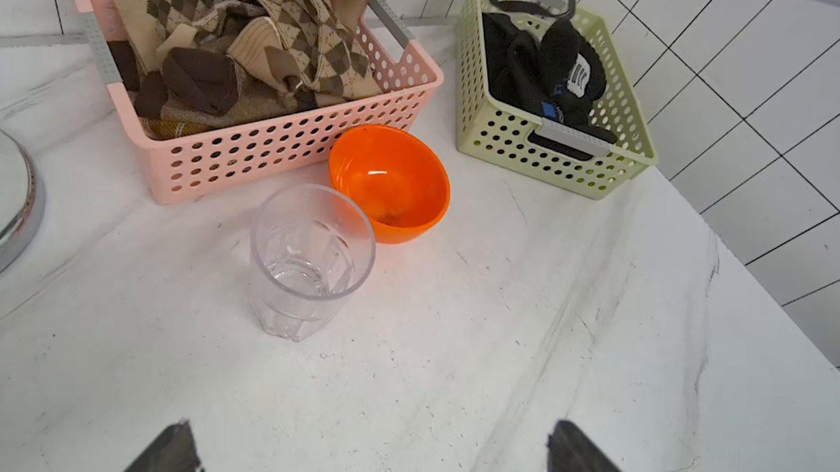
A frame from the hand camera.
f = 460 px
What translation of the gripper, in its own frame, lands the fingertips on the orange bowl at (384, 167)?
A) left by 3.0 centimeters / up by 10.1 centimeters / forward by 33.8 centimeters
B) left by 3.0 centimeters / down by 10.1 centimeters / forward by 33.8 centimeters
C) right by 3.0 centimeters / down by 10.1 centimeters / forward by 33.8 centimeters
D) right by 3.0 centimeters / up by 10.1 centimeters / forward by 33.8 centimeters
C
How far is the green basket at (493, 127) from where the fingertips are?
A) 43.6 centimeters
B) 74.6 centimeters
A
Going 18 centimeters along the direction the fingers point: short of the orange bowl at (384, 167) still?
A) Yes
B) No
A
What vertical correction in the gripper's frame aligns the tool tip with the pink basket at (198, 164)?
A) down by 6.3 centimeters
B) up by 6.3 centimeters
A
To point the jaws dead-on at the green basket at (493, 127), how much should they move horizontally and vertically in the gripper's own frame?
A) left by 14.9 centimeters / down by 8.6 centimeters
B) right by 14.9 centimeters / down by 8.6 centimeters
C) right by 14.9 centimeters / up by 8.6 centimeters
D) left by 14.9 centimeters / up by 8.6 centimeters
B
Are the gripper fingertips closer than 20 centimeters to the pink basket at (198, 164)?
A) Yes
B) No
B
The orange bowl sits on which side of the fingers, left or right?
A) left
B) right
B
